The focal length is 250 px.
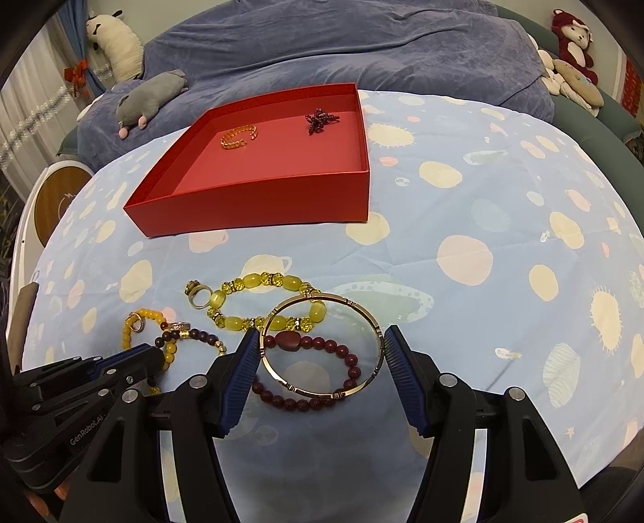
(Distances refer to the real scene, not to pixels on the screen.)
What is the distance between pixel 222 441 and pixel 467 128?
17.48 inches

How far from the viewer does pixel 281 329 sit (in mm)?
157

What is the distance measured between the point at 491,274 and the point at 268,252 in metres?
0.173

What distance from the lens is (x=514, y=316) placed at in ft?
0.446

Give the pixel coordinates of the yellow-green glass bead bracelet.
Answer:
(266,302)

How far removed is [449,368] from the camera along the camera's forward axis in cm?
12.8

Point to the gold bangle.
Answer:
[322, 346]

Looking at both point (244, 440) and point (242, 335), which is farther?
point (242, 335)

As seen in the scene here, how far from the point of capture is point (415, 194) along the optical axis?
0.208m

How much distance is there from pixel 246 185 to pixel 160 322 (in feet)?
0.428

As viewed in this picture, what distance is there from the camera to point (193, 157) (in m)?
0.300

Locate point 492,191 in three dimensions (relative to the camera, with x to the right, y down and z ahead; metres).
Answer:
(0.171, -0.079, 0.200)

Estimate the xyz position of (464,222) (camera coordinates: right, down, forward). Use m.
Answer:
(0.119, -0.040, 0.184)

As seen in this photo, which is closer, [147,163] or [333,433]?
[333,433]

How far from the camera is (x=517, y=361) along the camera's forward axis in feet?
0.392

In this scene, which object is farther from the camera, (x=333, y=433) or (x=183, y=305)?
(x=183, y=305)

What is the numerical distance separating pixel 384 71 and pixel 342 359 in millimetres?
900

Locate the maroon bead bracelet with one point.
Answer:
(314,370)

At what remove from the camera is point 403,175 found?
22.4 cm

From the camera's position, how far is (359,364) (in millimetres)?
140
